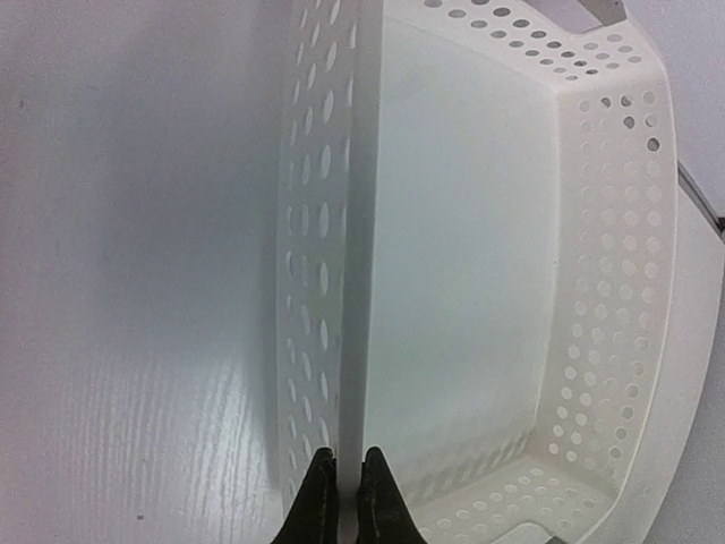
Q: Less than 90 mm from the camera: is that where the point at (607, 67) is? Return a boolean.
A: False
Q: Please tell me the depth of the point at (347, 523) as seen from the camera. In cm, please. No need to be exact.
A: 7 cm
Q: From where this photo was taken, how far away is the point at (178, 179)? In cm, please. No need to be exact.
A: 16 cm
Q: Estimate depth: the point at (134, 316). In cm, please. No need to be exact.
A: 16 cm
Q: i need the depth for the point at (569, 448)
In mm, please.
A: 212 mm
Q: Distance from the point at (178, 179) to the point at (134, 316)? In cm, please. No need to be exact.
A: 7 cm
